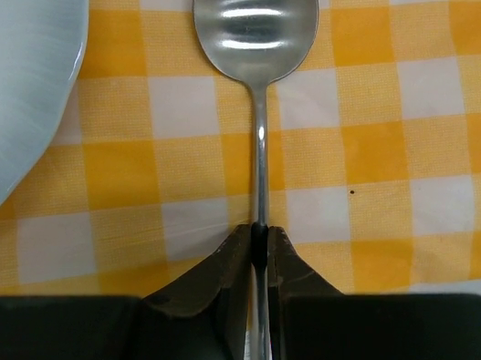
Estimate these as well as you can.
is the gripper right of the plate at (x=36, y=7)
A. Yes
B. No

A. Yes

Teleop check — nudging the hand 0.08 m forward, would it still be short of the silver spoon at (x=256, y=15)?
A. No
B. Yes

A. No

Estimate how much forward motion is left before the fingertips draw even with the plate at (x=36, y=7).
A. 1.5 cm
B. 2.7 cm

B. 2.7 cm

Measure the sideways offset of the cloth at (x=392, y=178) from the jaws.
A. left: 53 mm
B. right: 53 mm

B. right: 53 mm

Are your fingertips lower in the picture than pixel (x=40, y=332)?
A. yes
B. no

B. no

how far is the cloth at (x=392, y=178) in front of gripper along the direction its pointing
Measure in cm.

1.8 cm

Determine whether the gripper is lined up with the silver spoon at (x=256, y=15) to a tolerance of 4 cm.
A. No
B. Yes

A. No

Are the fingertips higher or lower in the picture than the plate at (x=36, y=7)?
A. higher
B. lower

B. lower

